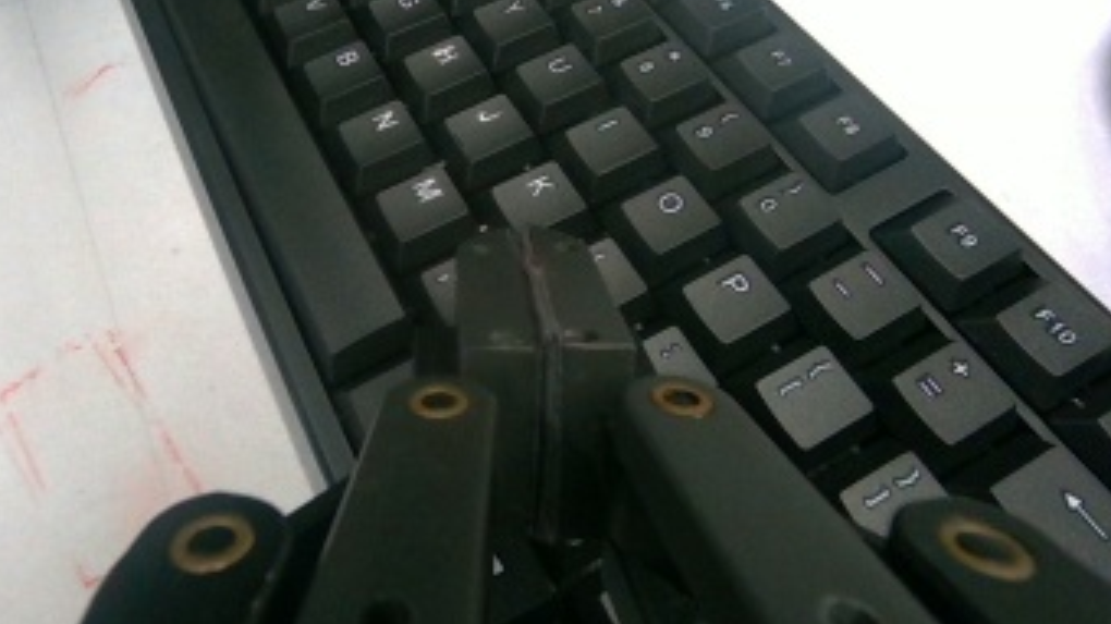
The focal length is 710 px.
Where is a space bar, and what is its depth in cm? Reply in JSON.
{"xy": [344, 305], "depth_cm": 12.3}
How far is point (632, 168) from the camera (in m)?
0.133
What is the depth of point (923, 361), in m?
0.111
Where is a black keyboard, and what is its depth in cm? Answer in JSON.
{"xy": [465, 47], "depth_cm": 14.9}
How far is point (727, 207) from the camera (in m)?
0.129
